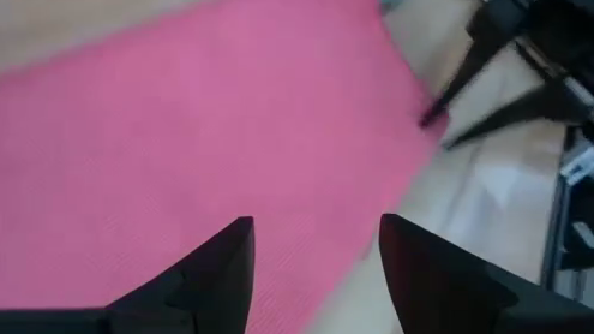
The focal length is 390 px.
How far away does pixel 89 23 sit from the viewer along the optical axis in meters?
0.17

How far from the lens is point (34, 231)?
0.13 m

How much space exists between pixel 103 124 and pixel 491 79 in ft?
1.16

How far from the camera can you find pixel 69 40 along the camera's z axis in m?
0.16

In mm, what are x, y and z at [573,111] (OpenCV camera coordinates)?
(160, -33, 231)

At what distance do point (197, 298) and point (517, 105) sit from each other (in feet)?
0.82

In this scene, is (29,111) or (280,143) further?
(280,143)

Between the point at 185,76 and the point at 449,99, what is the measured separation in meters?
0.17

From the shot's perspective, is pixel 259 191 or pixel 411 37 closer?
pixel 259 191

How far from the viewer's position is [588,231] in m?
0.53

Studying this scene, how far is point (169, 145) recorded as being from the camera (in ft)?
0.56

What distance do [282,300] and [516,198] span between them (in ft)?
0.81

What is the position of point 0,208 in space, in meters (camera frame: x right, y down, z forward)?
(-0.102, 0.014, 0.128)

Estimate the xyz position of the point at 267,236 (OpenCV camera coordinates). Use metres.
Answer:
(-0.014, 0.033, 0.184)

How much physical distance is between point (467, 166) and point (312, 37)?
15.7cm

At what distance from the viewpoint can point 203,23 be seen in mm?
205

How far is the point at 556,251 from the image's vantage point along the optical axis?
1.100 ft

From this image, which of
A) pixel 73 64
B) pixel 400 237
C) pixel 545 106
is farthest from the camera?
pixel 545 106

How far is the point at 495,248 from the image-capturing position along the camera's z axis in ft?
0.95

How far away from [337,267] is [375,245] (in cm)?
3.1

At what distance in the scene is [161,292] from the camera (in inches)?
2.47

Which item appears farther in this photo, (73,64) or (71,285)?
(73,64)

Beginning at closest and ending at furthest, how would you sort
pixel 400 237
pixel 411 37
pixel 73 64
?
pixel 400 237 < pixel 73 64 < pixel 411 37
